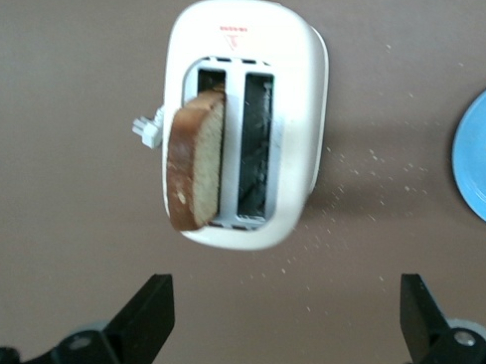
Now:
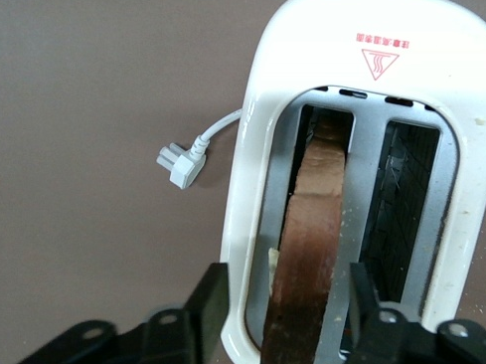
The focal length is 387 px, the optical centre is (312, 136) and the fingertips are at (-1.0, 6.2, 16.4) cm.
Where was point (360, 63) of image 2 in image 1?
[223, 42]
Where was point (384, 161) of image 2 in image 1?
[249, 98]
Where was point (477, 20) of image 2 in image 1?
[287, 11]
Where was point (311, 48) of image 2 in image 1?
[197, 36]
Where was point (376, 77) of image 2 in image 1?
[233, 48]
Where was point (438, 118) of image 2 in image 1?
[271, 69]
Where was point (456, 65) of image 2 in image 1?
[275, 37]
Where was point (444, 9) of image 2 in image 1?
[267, 7]
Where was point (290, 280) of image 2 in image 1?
[175, 139]
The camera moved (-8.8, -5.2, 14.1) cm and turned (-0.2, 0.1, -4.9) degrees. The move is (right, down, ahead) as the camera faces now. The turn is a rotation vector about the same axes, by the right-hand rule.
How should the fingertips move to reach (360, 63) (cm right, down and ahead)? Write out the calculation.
Match in image 1: (223, 42)
Lens distortion: small
Without the rotation = (223, 42) rotated by (0.2, -0.1, 4.9) degrees = (231, 33)
Parallax in x = 231 - 360 = -129 px
Pixels from centre = 231 - 312 = -81 px
Depth = (focal length * move right - pixels from centre * move ahead) / parallax = (387 * (-8.8) - (-81) * 14.1) / (-129) = (-3405.6 - (-1142.1)) / (-129) = -2263.5 / (-129) = 17.5 cm
Right of the camera = (x - centre x) * depth / focal length = (360 - 312) * 17.5 / 387 = 2.2 cm
Down from the camera = (y - centre y) * depth / focal length = (63 - 136) * 17.5 / 387 = -3.3 cm
Offset = (right, down, depth) - fingertips = (2.2, -3.3, 17.5) - (-1.0, 6.2, 16.4) = (3.2, -9.5, 1.1) cm
If I closed now, would that point be between the fingertips? no
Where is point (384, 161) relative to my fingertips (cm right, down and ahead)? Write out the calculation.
Match in image 1: (249, 98)
Lens distortion: small
Without the rotation = (249, 98) rotated by (0.2, -0.1, 4.9) degrees = (252, 91)
Parallax in x = 252 - 384 = -132 px
Pixels from centre = 252 - 312 = -60 px
Depth = (focal length * move right - pixels from centre * move ahead) / parallax = (387 * (-8.8) - (-60) * 14.1) / (-132) = (-3405.6 - (-846)) / (-132) = -2559.6 / (-132) = 19.4 cm
Right of the camera = (x - centre x) * depth / focal length = (384 - 312) * 19.4 / 387 = 3.6 cm
Down from the camera = (y - centre y) * depth / focal length = (161 - 136) * 19.4 / 387 = 1.3 cm
Offset = (right, down, depth) - fingertips = (3.6, 1.3, 19.4) - (-1.0, 6.2, 16.4) = (4.6, -4.9, 3.0) cm
If I closed now, would that point be between the fingertips? no
